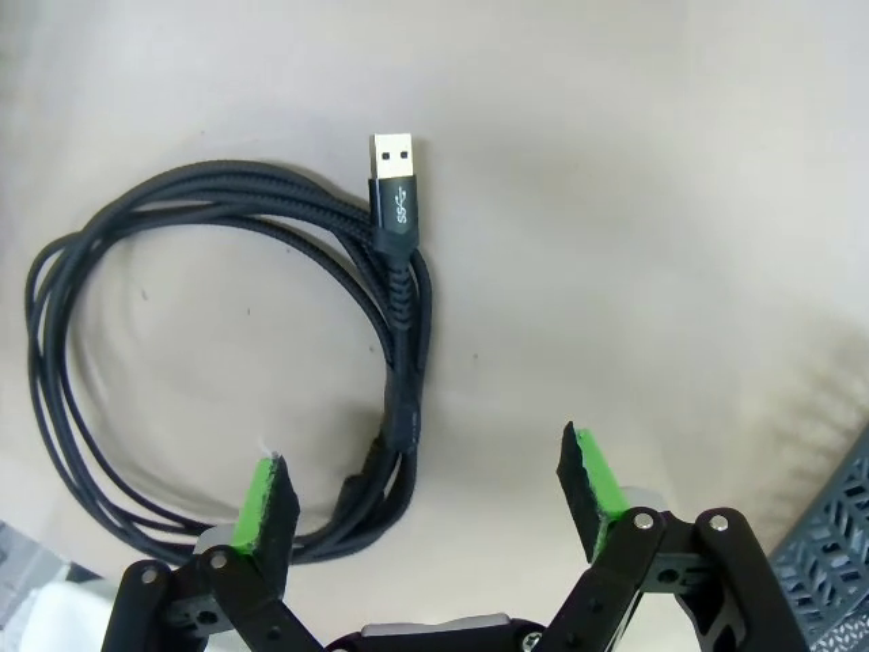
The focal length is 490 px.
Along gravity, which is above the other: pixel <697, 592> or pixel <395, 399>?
pixel <697, 592>
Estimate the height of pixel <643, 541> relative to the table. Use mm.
about 94 millimeters
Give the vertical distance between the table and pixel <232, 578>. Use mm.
about 98 millimeters
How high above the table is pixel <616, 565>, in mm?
about 100 millimeters
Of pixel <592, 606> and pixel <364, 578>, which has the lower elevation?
pixel <364, 578>
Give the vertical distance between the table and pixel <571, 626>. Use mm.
about 113 millimeters
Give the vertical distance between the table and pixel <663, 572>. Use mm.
about 96 millimeters
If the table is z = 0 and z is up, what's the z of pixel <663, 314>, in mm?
about 0 millimeters
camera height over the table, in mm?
about 157 millimeters
